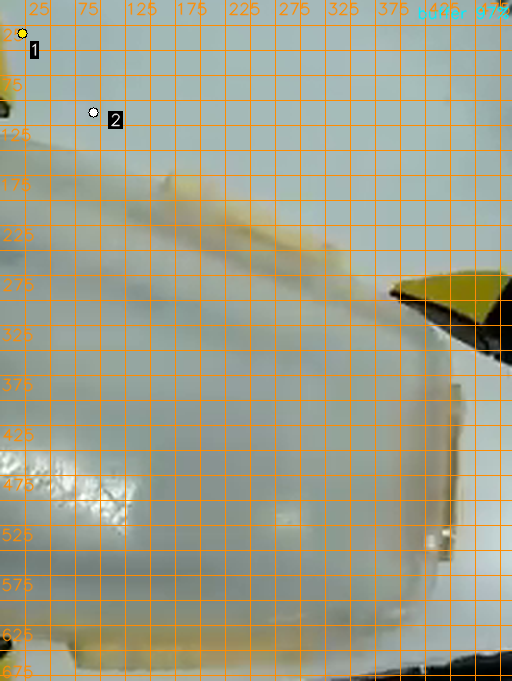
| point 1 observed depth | 19.1 cm. |
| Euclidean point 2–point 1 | 6.6 cm. |
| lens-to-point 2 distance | 20.2 cm. |
